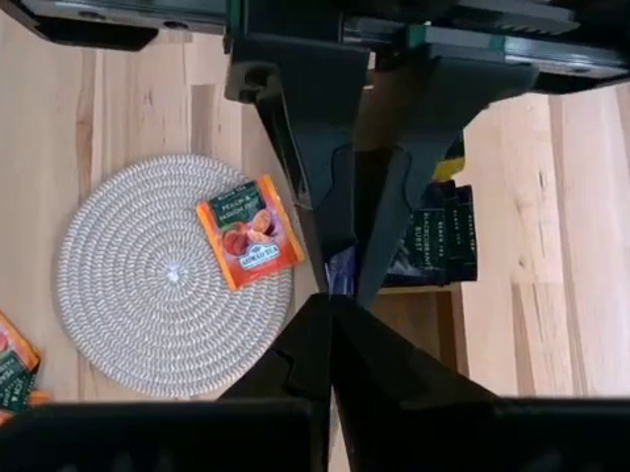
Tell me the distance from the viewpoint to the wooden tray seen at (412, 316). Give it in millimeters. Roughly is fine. It's roughly 353 mm from the lens.
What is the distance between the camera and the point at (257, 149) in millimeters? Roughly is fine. It's roughly 368 mm from the lens.
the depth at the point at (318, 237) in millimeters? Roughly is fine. Maybe 117 mm.
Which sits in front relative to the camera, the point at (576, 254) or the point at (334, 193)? The point at (334, 193) is closer to the camera.
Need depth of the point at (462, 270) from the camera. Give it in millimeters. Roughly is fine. 294 mm, roughly.
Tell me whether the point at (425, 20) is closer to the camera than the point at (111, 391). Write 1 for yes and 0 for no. 1
